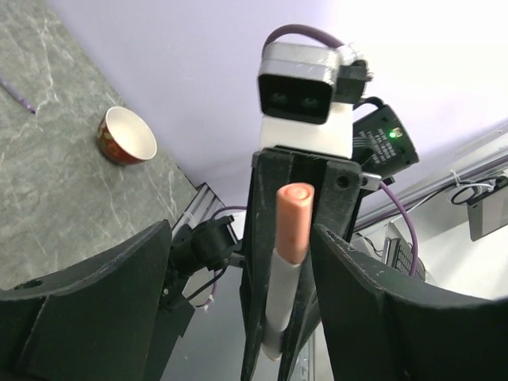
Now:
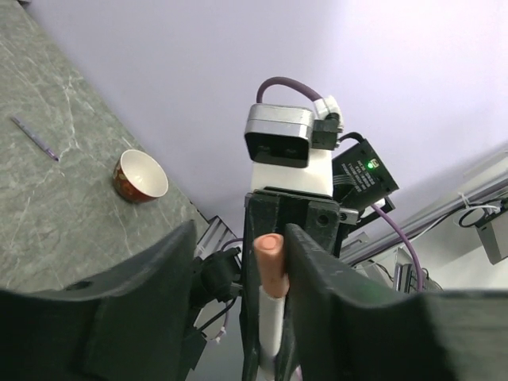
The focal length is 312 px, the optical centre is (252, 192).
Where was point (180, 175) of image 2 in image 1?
[168, 138]
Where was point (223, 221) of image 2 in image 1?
[211, 188]
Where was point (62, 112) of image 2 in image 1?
[37, 59]
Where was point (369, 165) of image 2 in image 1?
[391, 134]
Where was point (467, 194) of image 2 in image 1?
[459, 171]
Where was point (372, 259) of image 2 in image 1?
[360, 232]
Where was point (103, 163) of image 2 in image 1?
[86, 120]
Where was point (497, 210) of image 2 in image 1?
[490, 189]
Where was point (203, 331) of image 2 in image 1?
[191, 300]
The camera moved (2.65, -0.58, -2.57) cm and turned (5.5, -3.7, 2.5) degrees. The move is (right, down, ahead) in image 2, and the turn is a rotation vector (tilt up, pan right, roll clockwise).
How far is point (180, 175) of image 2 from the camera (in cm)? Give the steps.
In image 1: (168, 138)
Lens distortion: small
With the camera's turn undone = (168, 138) rotated by (-5.5, 3.7, -2.5) degrees = (189, 172)
Shift in x = 189 - 180 = 9 px, too small to triangulate
Estimated depth ≈ 85.7 cm
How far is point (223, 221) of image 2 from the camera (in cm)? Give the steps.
In image 1: (211, 188)
Lens distortion: small
With the camera's turn undone = (211, 188) rotated by (-5.5, 3.7, -2.5) degrees = (232, 219)
Shift in x = 232 - 223 = 9 px, too small to triangulate
Estimated depth ≈ 89.1 cm
